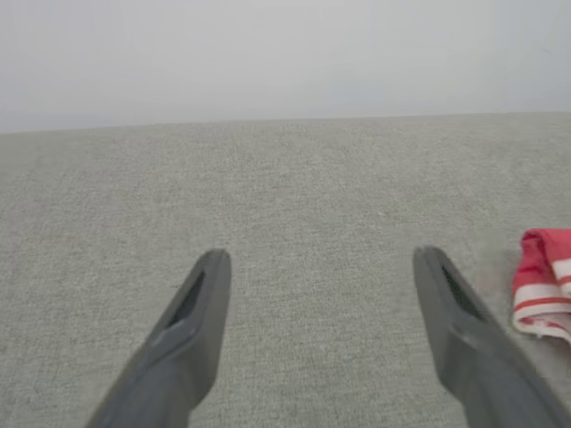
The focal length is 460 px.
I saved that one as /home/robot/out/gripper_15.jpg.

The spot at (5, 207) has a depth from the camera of 12 inches.
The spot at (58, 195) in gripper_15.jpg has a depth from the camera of 12 inches.
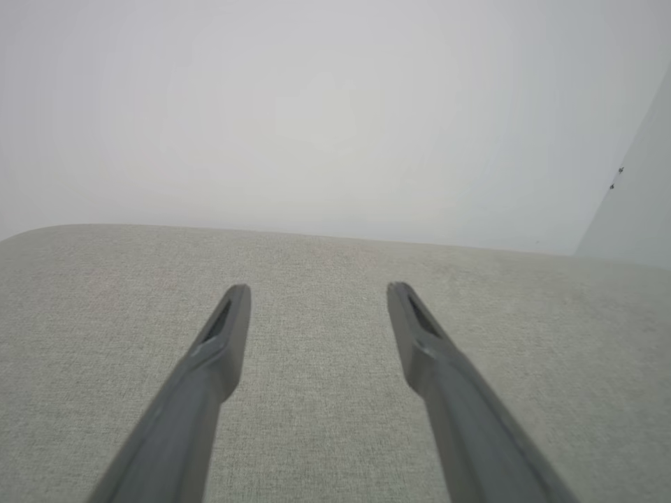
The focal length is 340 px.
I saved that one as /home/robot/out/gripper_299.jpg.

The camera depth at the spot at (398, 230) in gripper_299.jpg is 27 inches.
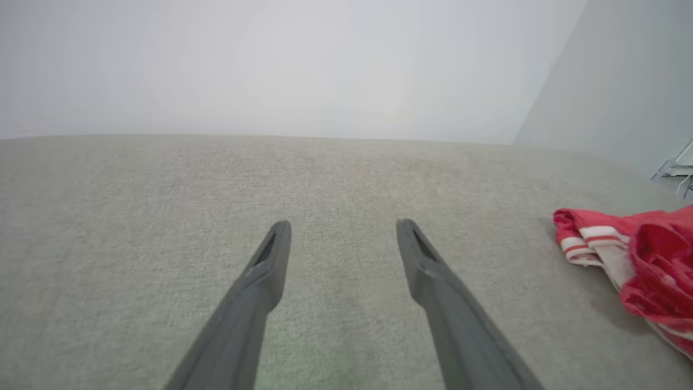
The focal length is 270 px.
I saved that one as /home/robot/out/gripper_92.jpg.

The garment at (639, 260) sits 6 inches from the camera.
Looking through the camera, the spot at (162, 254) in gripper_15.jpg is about 10 inches away.
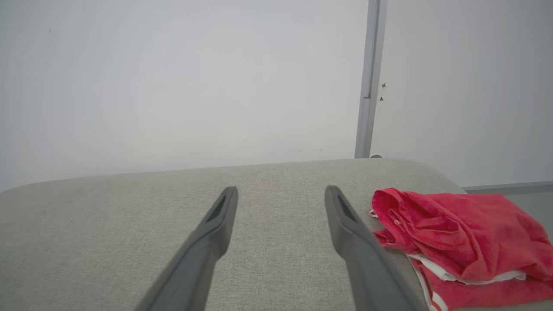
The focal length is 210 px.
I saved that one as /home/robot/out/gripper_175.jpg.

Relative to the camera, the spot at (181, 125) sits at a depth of 24 inches.
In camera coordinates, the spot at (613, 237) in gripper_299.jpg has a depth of 30 inches.
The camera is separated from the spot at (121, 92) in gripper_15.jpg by 21 inches.
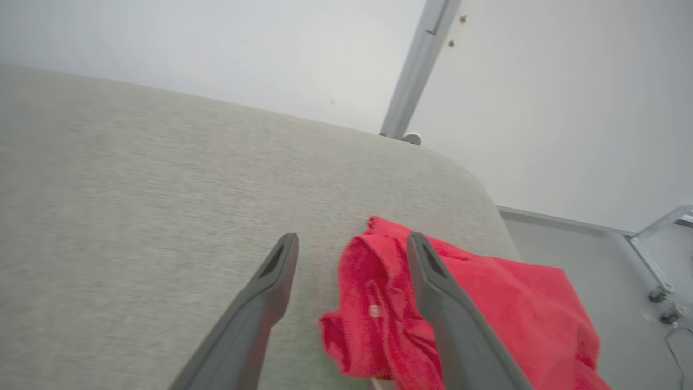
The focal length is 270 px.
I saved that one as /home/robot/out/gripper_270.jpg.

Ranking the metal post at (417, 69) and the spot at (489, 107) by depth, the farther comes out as the spot at (489, 107).
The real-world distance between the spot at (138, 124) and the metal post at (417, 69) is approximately 16 inches.
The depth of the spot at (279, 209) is 9 inches.
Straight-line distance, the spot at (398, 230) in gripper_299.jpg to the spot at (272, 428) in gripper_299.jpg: 20 inches.
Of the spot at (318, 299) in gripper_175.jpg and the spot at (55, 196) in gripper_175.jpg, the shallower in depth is the spot at (318, 299) in gripper_175.jpg.
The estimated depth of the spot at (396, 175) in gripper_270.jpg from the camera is 13 inches.
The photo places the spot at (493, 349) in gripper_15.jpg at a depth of 3 inches.
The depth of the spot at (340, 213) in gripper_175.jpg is 4 inches.
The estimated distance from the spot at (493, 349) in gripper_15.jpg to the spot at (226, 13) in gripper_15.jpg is 19 inches.
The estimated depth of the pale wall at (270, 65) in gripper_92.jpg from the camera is 17 inches.
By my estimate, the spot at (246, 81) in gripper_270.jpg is 18 inches from the camera.
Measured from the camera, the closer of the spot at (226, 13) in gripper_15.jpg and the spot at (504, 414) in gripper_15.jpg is the spot at (504, 414) in gripper_15.jpg.
